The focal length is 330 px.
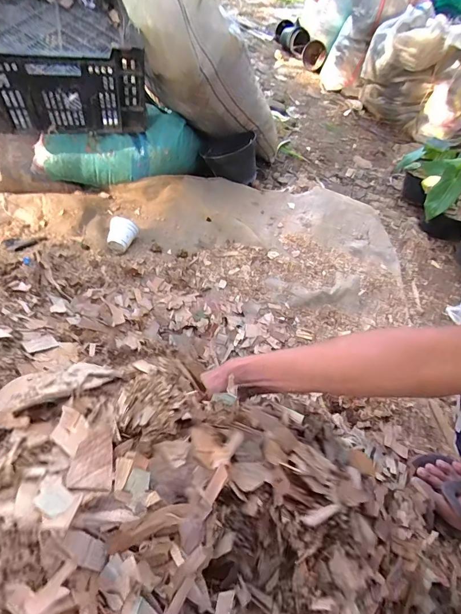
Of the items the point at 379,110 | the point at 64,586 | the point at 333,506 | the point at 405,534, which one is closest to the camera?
the point at 64,586

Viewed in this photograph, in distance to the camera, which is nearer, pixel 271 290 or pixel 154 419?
pixel 154 419

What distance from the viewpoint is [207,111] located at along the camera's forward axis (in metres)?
0.893

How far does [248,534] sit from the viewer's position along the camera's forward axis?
38.2 centimetres

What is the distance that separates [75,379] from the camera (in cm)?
40.1

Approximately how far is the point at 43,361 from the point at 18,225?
63.3 centimetres

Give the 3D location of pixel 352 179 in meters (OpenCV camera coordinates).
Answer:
(0.425, -0.447, 1.145)

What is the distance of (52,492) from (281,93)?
1680mm

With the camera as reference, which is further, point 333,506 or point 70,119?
point 70,119

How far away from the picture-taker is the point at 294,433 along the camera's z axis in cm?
45.1

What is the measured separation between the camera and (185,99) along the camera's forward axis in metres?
0.856

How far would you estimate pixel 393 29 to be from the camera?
1155 millimetres

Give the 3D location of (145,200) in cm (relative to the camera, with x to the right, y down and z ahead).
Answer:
(-26.4, -33.4, 102.5)

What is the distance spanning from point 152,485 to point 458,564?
21.69 inches

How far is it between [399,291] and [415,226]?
0.285m

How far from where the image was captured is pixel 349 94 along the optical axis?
5.013 ft

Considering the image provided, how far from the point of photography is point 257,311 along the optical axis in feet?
2.627

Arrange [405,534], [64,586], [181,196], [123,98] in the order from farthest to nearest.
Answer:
1. [181,196]
2. [123,98]
3. [405,534]
4. [64,586]

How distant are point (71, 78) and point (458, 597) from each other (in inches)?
47.97

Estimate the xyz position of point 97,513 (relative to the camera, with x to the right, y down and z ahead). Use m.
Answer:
(-0.113, 0.174, 0.291)

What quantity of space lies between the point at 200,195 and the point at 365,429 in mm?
742

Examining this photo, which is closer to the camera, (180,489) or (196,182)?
(180,489)

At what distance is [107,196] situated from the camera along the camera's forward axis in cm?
101.1
